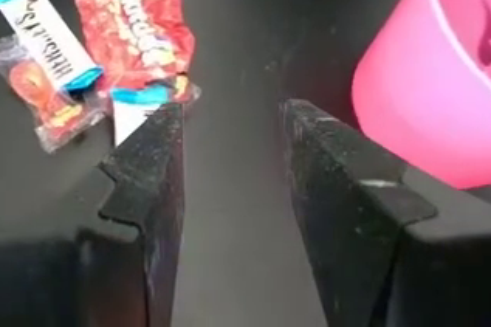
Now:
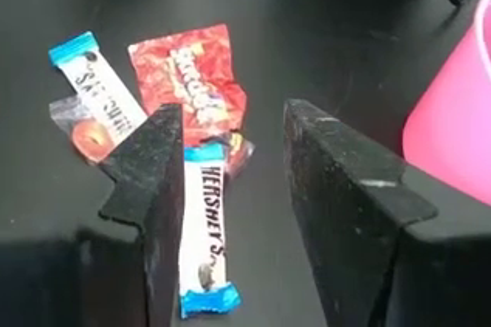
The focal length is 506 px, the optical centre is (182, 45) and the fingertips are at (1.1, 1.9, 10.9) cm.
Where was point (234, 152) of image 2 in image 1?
[179, 95]
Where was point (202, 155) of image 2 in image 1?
[145, 98]
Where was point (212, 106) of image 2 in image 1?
[159, 48]
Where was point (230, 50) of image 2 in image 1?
out of view
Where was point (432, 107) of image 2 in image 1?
[383, 53]
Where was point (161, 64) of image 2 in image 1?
[107, 4]
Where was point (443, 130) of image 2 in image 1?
[393, 77]
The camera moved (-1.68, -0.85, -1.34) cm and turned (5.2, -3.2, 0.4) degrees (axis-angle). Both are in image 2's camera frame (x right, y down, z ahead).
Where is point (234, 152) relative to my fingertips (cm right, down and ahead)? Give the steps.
Match in image 1: (179, 95)
Lens distortion: small
Without the rotation = (179, 95) rotated by (-5.2, 3.2, -0.4) degrees = (208, 142)
Disparity in x = 208 - 234 = -26 px
Pixels from centre = 208 - 182 = 26 px
Depth = (focal length × move right - pixels from centre × move ahead) / disparity = (506 × (-1.68) - 26 × (-1.34)) / (-26) = (-850.08 - (-34.84)) / (-26) = -815.24 / (-26) = 31.4 cm
Right of the camera = (x - centre x) × depth / focal length = (234 - 182) × 31.4 / 506 = 3.2 cm
Down from the camera = (y - centre y) × depth / focal length = (152 - 45) × 31.4 / 506 = 6.6 cm
From the fingertips = (right, down, depth) - fingertips = (3.2, 6.6, 31.4) - (1.1, 1.9, 10.9) = (2.1, 4.7, 20.5) cm
Is that point where the fingertips would close? no
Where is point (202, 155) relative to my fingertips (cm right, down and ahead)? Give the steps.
Match in image 1: (145, 98)
Lens distortion: small
Without the rotation = (145, 98) rotated by (-5.2, 3.2, -0.4) degrees = (174, 145)
Disparity in x = 174 - 202 = -28 px
Pixels from centre = 174 - 182 = -8 px
Depth = (focal length × move right - pixels from centre × move ahead) / disparity = (506 × (-1.68) - (-8) × (-1.34)) / (-28) = (-850.08 - 10.72) / (-28) = -860.8 / (-28) = 30.7 cm
Right of the camera = (x - centre x) × depth / focal length = (202 - 182) × 30.7 / 506 = 1.2 cm
Down from the camera = (y - centre y) × depth / focal length = (155 - 45) × 30.7 / 506 = 6.7 cm
From the fingertips = (right, down, depth) - fingertips = (1.2, 6.7, 30.7) - (1.1, 1.9, 10.9) = (0.1, 4.8, 19.8) cm
Is that point where the fingertips would close? no
